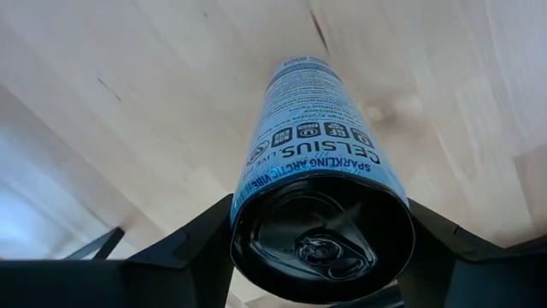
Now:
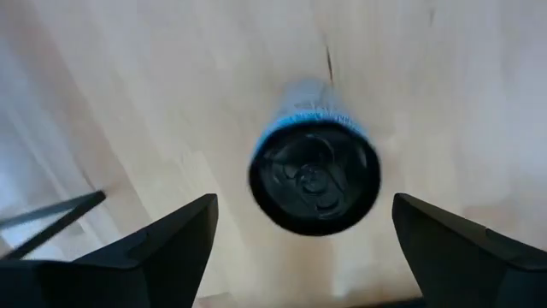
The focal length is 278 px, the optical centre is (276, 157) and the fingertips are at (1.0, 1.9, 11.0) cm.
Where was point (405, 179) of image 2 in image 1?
[441, 141]
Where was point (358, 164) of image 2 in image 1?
[375, 208]
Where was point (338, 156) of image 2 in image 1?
[343, 211]
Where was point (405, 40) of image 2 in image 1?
out of view
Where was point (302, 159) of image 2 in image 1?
[294, 226]
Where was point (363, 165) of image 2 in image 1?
[383, 208]
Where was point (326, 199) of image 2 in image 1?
[343, 261]
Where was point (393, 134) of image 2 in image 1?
[415, 91]
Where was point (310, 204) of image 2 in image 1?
[322, 274]
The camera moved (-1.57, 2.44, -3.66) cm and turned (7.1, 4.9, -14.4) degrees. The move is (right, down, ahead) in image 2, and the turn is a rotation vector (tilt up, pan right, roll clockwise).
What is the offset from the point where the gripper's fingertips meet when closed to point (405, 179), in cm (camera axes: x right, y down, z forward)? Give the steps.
In image 1: (441, 141)
Lens distortion: small
Corrected for the turn = (441, 141) rotated by (-7.1, -4.9, 14.4) degrees = (407, 212)
Shift in y = 212 - 179 = 33 px
Pixels from centre = 212 - 157 = 55 px
Depth = (focal length × move down - pixels from centre × move ahead) / shift = (278 × 2.44 - 55 × (-3.66)) / 33 = (678.32 - (-201.3)) / 33 = 879.62 / 33 = 26.7 cm
Right of the camera ≈ 12.5 cm
Down from the camera ≈ 2.1 cm
Offset = (right, down, depth) - fingertips = (12.5, 2.1, 26.7) - (1.0, 1.9, 11.0) = (11.5, 0.2, 15.7) cm
Would closing now pinch that exact spot? no
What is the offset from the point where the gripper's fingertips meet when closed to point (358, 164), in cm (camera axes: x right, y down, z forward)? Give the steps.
In image 1: (375, 208)
Lens distortion: small
Corrected for the turn = (375, 208) rotated by (-7.1, -4.9, 14.4) degrees = (332, 263)
Shift in y = 263 - 164 = 99 px
Pixels from centre = 263 - 157 = 106 px
Depth = (focal length × move down - pixels from centre × move ahead) / shift = (278 × 2.44 - 106 × (-3.66)) / 99 = (678.32 - (-387.96)) / 99 = 1066.28 / 99 = 10.8 cm
Right of the camera = (x - centre x) × depth / focal length = (358 - 276) × 10.8 / 278 = 3.2 cm
Down from the camera = (y - centre y) × depth / focal length = (164 - 157) × 10.8 / 278 = 0.3 cm
Offset = (right, down, depth) - fingertips = (3.2, 0.3, 10.8) - (1.0, 1.9, 11.0) = (2.2, -1.6, -0.2) cm
Would closing now pinch that exact spot? maybe
